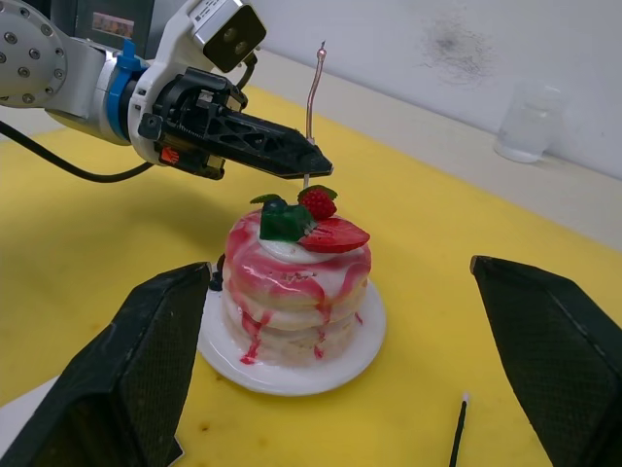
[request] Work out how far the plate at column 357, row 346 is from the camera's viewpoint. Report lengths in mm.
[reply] 219 mm
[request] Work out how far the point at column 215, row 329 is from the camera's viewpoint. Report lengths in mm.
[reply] 216 mm
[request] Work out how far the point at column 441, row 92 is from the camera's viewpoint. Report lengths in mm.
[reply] 665 mm
